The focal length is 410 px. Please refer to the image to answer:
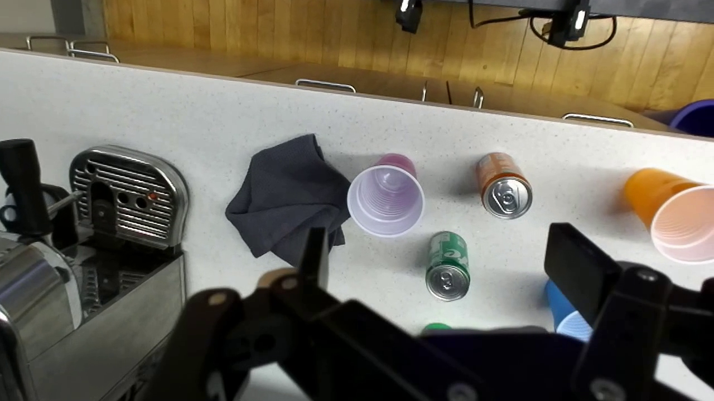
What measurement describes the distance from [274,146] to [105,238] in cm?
33.7

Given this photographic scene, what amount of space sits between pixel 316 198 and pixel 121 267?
327 mm

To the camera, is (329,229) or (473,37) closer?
(329,229)

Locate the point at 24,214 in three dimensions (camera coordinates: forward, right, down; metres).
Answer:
(0.461, -0.377, 0.015)

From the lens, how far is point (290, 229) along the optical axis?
0.599 metres

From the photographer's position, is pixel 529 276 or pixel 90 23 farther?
pixel 90 23

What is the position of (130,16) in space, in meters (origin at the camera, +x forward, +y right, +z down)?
(1.651, -0.926, -0.742)

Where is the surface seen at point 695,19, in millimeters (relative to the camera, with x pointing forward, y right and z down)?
(560, 459, -248)

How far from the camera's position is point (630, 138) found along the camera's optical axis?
0.527m

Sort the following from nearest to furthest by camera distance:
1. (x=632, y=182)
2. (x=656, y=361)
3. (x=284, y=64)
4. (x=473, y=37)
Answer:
(x=656, y=361) < (x=632, y=182) < (x=473, y=37) < (x=284, y=64)

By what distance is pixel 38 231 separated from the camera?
0.471 metres

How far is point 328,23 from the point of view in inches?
58.58

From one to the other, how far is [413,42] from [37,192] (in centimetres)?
126.1

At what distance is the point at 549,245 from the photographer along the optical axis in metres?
0.157

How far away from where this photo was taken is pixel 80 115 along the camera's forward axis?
65.6 centimetres

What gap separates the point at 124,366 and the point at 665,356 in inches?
32.01

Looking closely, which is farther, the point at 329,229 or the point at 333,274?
the point at 333,274

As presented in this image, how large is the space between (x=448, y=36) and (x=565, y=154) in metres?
1.019

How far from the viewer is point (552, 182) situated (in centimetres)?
56.2

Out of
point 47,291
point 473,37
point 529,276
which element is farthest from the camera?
point 473,37

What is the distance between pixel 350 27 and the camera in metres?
1.476

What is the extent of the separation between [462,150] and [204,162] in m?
0.393

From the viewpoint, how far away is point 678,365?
2.009ft
